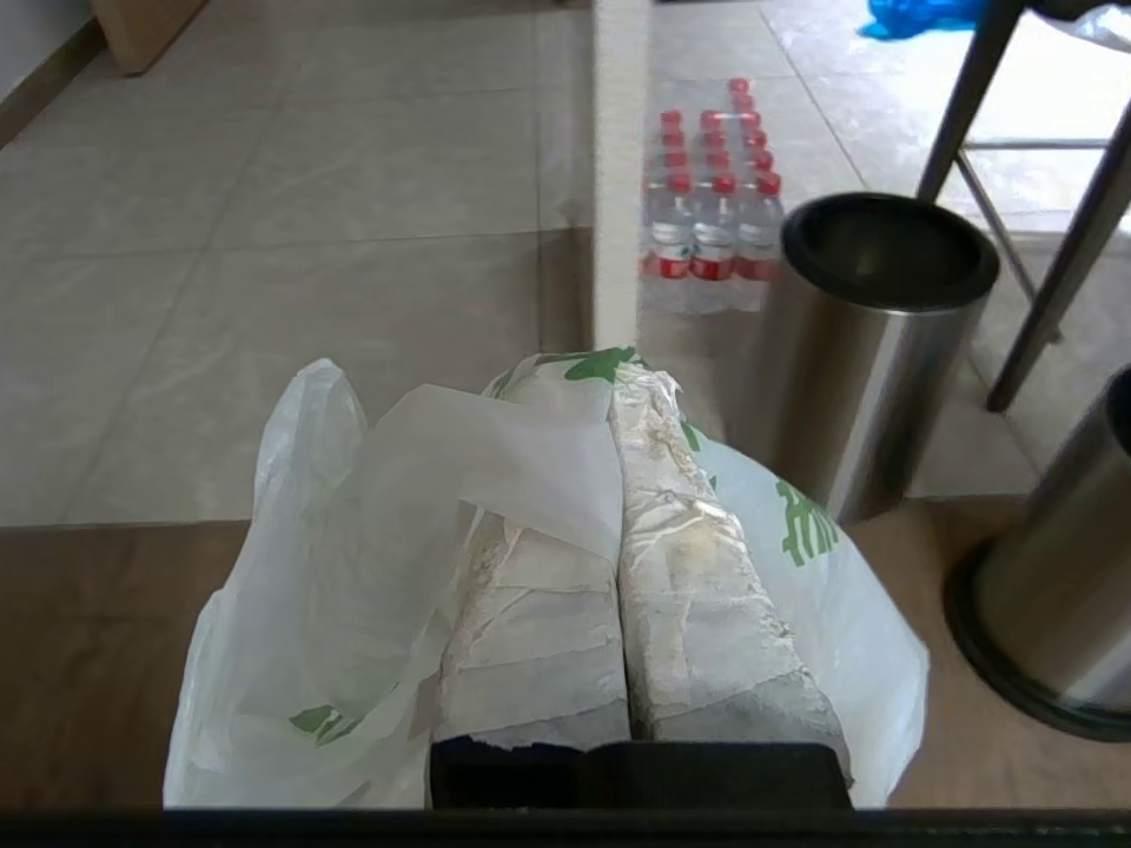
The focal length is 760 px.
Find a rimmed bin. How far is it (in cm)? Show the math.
Position in the image: (866, 342)
Edges: (763, 310), (947, 388)
Size in pixels = √((947 − 763)² + (388 − 310)²) = 200 px
Actual size ≈ 19.8 cm
Distance from the camera = focal length × actual size ÷ size in pixels = 760 × 19.8 ÷ 200 = 75.2 cm
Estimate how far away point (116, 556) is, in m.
0.914
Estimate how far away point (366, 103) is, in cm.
176.0
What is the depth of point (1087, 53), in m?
1.766
